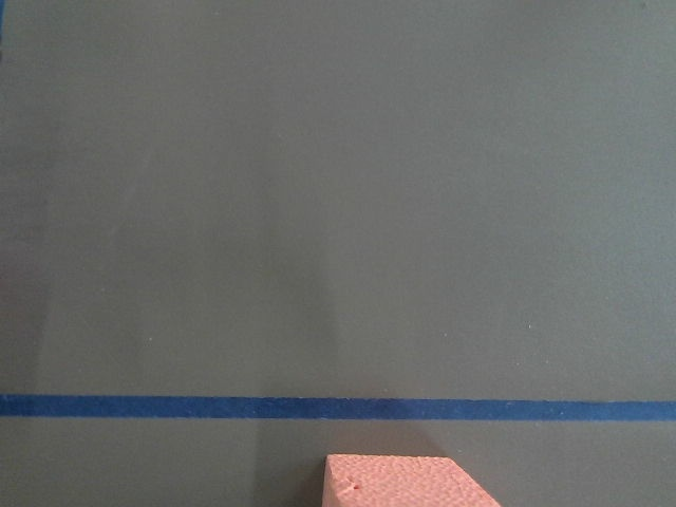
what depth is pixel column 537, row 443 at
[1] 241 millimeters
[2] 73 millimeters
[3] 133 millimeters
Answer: [1]
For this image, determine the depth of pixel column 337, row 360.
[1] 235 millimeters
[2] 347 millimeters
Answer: [1]
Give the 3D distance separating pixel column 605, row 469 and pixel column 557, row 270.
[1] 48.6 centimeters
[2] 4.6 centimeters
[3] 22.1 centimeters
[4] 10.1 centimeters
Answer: [4]
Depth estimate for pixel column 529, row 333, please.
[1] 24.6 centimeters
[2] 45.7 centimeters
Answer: [1]
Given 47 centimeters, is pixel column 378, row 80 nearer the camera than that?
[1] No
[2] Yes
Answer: [2]
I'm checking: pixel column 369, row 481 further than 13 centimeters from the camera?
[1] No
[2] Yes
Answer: [2]
